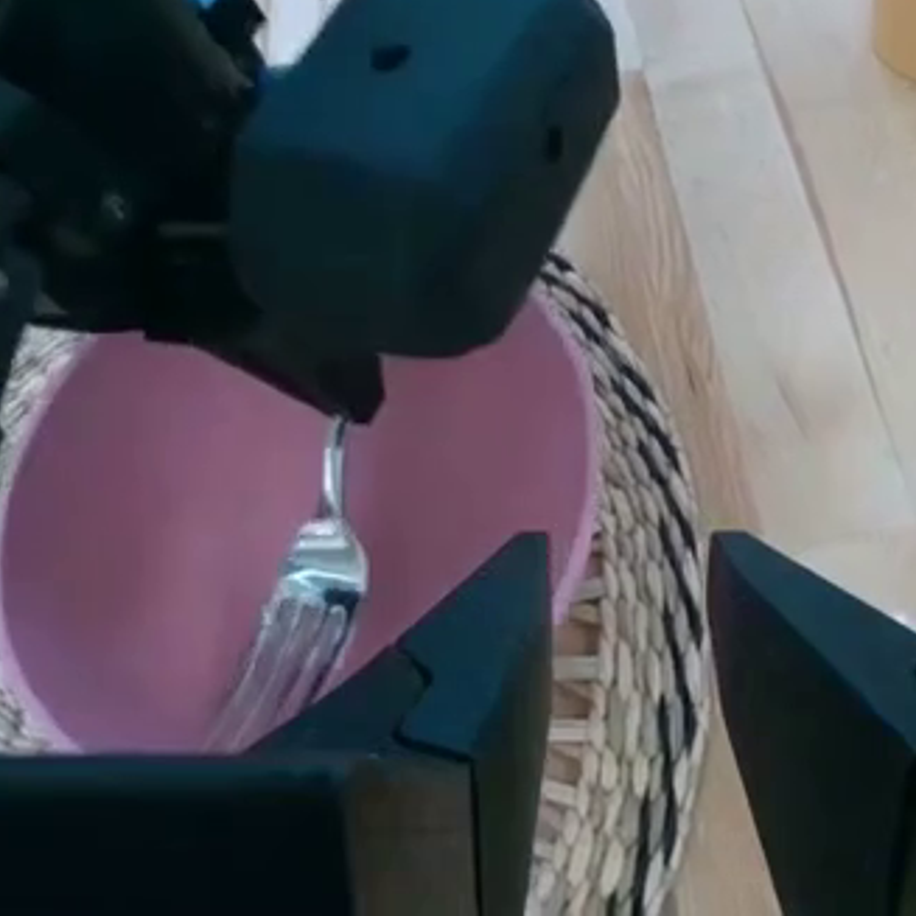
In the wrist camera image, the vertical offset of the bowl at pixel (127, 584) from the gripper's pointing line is 72 mm down.
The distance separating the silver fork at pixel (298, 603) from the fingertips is 175 mm.
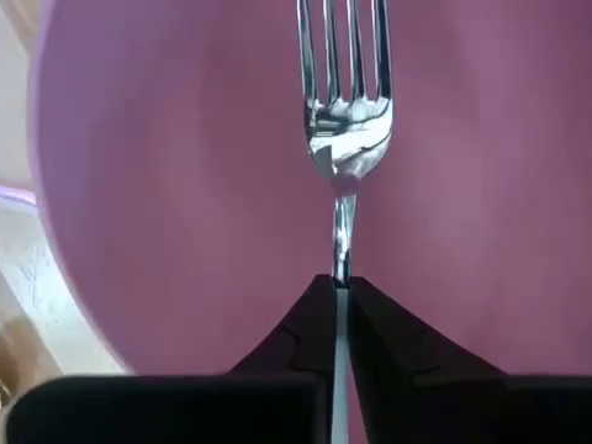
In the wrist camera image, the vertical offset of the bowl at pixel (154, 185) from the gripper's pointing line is 21 mm up.
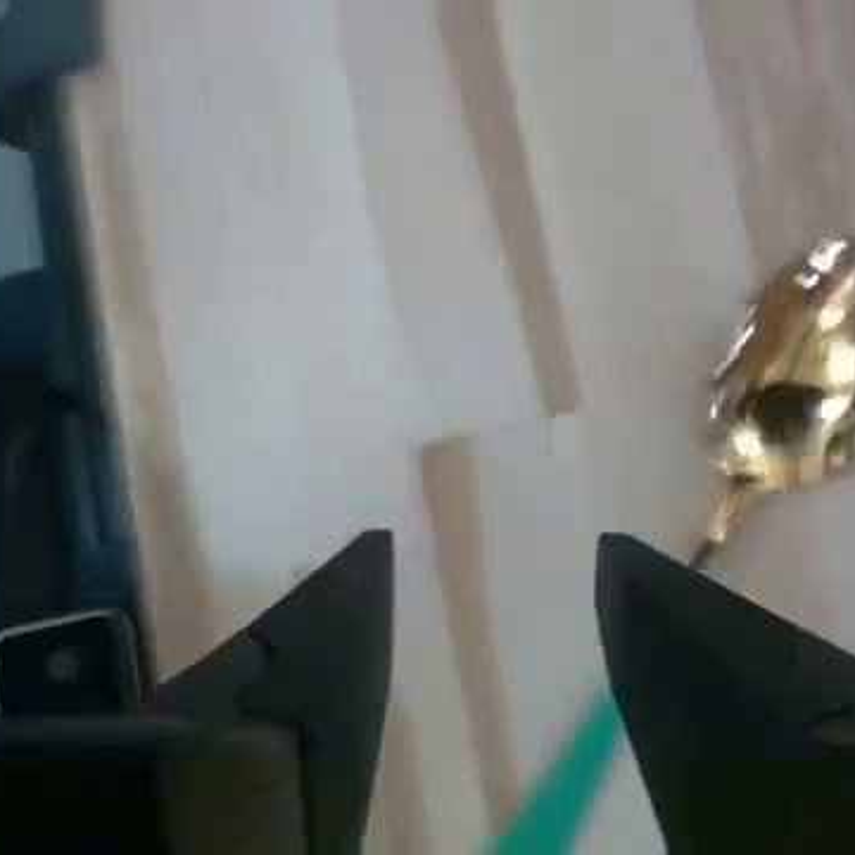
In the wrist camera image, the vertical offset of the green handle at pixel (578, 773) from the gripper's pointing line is 79 mm down.
